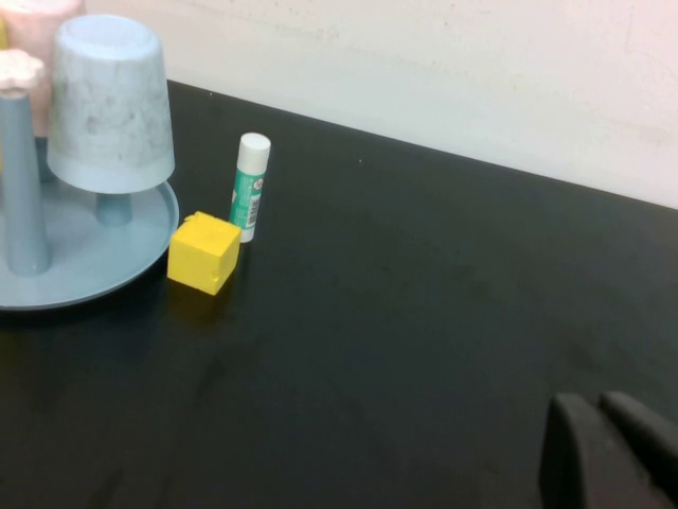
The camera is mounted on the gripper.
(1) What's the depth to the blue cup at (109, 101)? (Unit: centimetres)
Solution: around 30.8 cm
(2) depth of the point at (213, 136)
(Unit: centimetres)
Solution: around 49.7 cm
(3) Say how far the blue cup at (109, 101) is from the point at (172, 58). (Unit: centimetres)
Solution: around 25.4 cm
